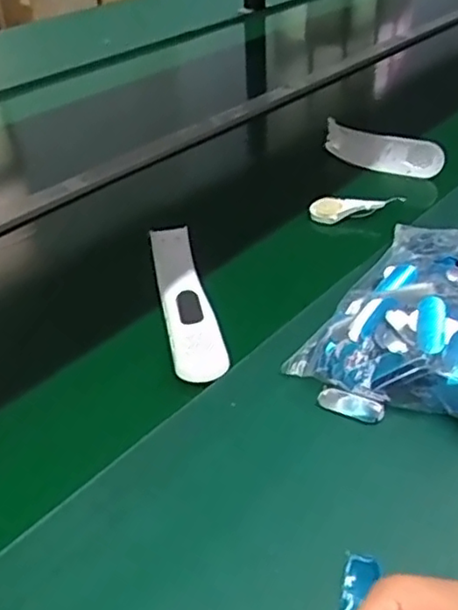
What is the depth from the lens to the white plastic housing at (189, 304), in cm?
66.4
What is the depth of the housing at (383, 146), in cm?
97.6
